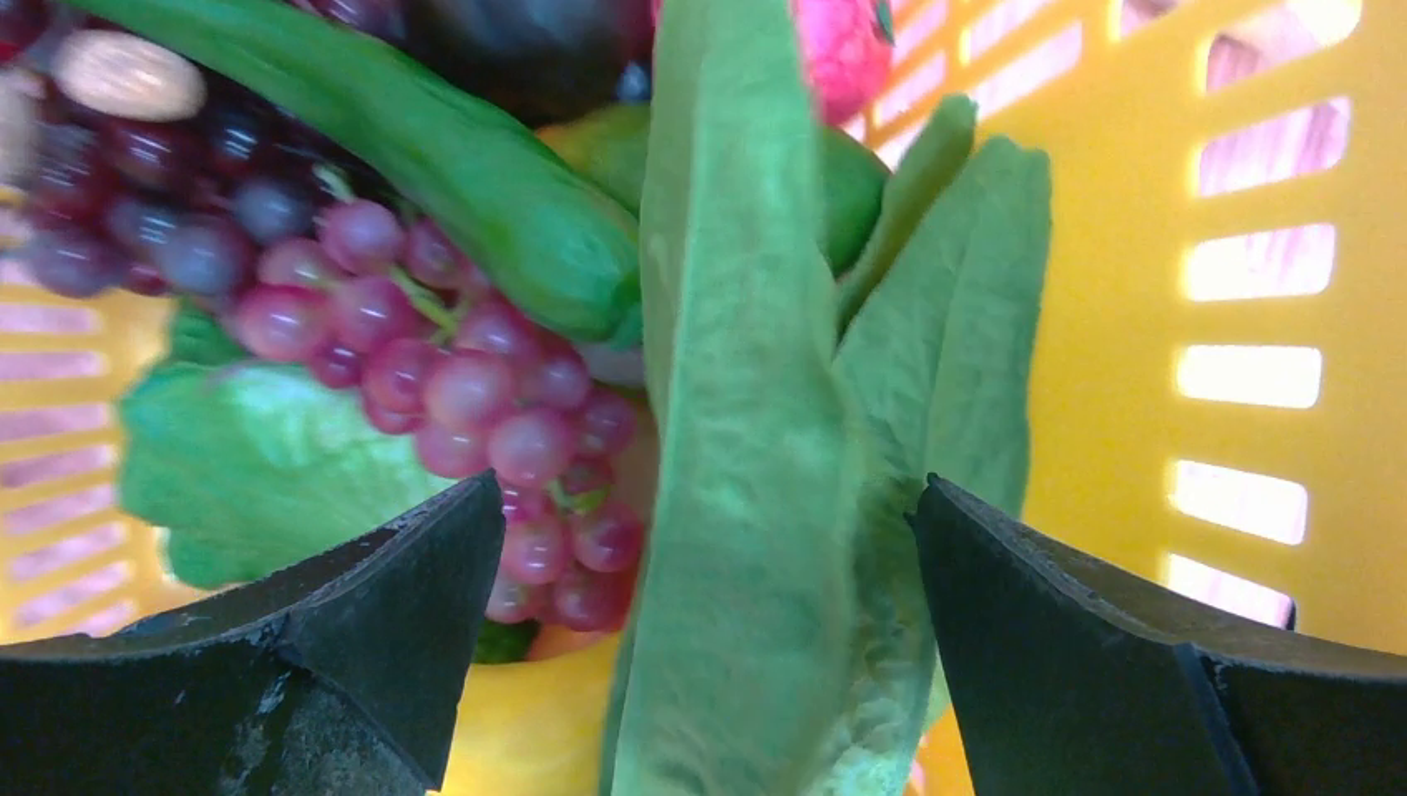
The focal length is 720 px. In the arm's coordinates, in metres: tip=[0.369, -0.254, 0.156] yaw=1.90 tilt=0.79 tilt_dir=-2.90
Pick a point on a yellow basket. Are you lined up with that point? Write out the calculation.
Yellow basket: pixel (1218, 415)
Going straight down, the gripper lands at: (709, 488)
Offset right in the picture ≈ 0.078 m
Offset up in the picture ≈ 0.020 m
Picture right, in the arm's axes = (cos(yaw), sin(yaw)) = (cos(1.90), sin(1.90)) = (-0.323, 0.946)
Picture up, in the arm's axes = (-sin(yaw), cos(yaw)) = (-0.946, -0.323)
Move = offset right · picture right + offset up · picture up = 0.078 · (-0.323, 0.946) + 0.020 · (-0.946, -0.323) = (-0.044, 0.067) m
Goal = tip + move = (0.369, -0.254) + (-0.044, 0.067) = (0.325, -0.187) m
Distance to move = √((-0.044)² + 0.067²) = 0.080 m
Lined up (within 0.02 m)? 0.080 ≥ 0.02, so no
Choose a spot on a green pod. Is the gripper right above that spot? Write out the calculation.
Green pod: pixel (530, 219)
Going straight down, the gripper lands at: (709, 488)
Offset right in the picture ≈ -0.036 m
Offset up in the picture ≈ 0.055 m
Picture right, in the arm's axes = (cos(yaw), sin(yaw)) = (cos(1.90), sin(1.90)) = (-0.323, 0.946)
Picture up, in the arm's axes = (-sin(yaw), cos(yaw)) = (-0.946, -0.323)
Move = offset right · picture right + offset up · picture up = -0.036 · (-0.323, 0.946) + 0.055 · (-0.946, -0.323) = (-0.040, -0.052) m
Goal = tip + move = (0.369, -0.254) + (-0.040, -0.052) = (0.329, -0.306) m
Distance to move = √((-0.040)² + (-0.052)²) = 0.066 m
Lined up (within 0.02 m)? 0.066 ≥ 0.02, so no
